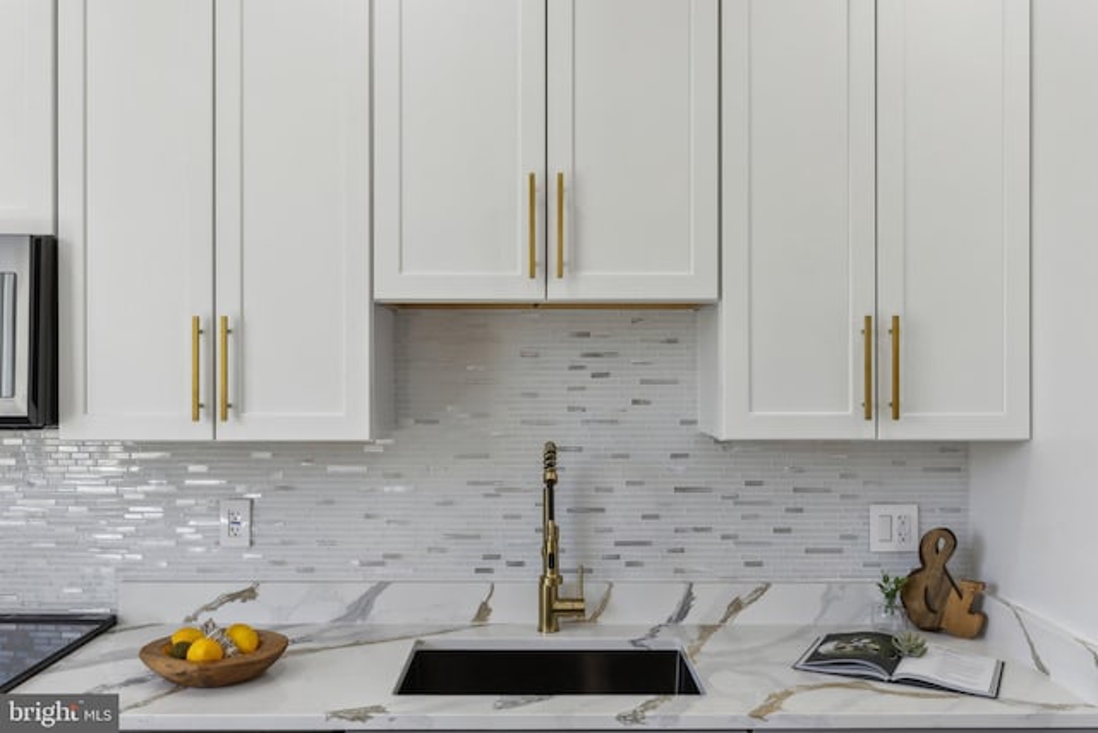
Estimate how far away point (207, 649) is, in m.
1.749
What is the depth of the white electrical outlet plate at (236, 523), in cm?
222.5
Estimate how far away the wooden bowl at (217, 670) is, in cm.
174.9
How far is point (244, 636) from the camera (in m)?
1.814
